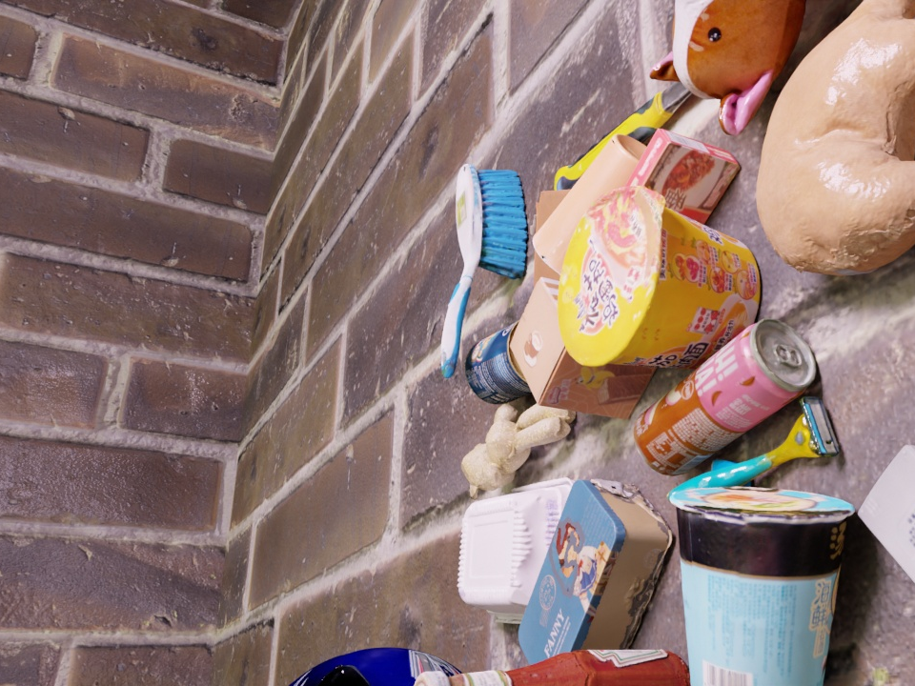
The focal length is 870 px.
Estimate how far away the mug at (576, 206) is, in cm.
77.9
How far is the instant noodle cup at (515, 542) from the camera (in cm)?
86.6
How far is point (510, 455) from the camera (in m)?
0.860
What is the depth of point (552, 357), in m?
0.736
